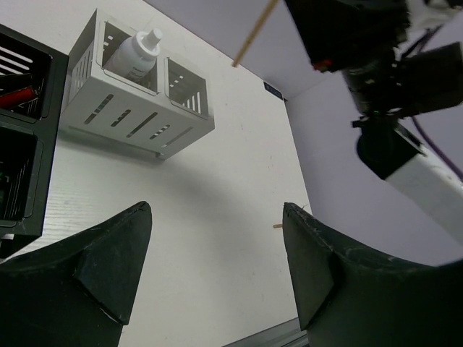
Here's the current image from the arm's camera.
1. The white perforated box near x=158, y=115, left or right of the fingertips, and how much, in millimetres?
89 mm left
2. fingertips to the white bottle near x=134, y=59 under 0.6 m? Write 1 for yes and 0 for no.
1
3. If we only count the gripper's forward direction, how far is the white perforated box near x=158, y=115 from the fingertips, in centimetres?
22.9 cm
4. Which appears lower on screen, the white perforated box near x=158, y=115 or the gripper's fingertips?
the gripper's fingertips
